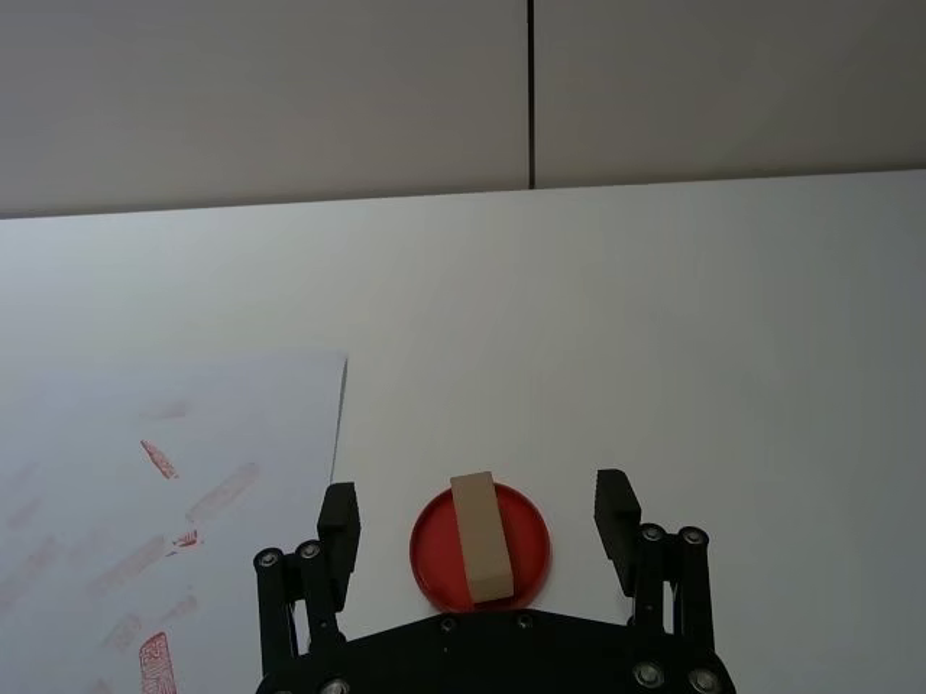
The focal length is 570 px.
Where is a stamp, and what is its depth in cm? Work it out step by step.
Location: (478, 537)
Endpoints: (469, 474), (494, 599)
Span in pixels = √((494 − 469)² + (599 − 474)²) = 127 px
True span ≈ 5.2 cm
Distance from the camera = focal length × true span ÷ span in pixels = 570 × 5.2 ÷ 127 = 23.3 cm
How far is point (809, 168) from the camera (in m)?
0.436
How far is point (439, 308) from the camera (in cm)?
38.0
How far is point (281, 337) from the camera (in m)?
0.375
